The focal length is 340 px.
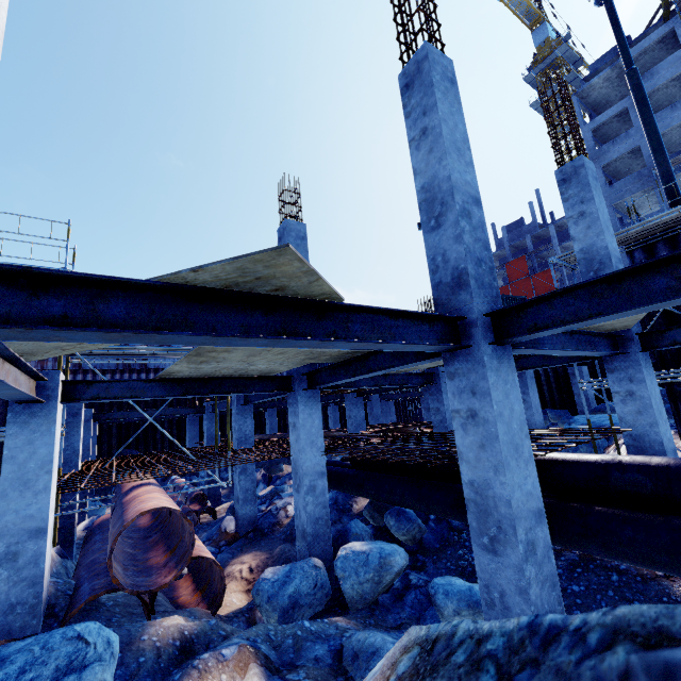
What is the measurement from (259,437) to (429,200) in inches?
631

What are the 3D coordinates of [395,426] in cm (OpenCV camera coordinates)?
(266, 416, 1655)

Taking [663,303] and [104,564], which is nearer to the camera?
[663,303]

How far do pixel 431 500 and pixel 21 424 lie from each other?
7437 millimetres

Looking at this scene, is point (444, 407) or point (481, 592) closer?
point (481, 592)

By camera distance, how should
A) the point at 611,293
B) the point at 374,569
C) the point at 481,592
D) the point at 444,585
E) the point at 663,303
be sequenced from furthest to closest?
1. the point at 374,569
2. the point at 444,585
3. the point at 481,592
4. the point at 611,293
5. the point at 663,303

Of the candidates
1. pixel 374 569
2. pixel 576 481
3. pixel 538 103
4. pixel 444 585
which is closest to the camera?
pixel 576 481

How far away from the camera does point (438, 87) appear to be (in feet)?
15.9

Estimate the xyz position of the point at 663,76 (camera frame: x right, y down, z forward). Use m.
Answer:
(26.67, -21.84, 28.12)

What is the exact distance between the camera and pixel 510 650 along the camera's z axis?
677 mm

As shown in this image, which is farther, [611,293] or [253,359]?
[253,359]

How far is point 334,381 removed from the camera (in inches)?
273

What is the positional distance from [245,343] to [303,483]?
5.80 metres

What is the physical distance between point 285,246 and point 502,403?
126 inches

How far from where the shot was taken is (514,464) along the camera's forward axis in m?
3.82

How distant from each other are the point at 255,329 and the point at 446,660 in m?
2.40

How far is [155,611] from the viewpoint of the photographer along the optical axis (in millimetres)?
6180

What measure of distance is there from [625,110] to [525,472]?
42766 millimetres

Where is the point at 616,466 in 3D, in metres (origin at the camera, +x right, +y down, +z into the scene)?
(3.94, 1.80, 4.86)

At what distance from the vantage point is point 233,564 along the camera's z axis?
9484mm

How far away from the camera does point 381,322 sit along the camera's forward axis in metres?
3.60

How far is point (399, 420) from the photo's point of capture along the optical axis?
40.1m

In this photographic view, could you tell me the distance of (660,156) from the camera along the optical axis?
10.5m
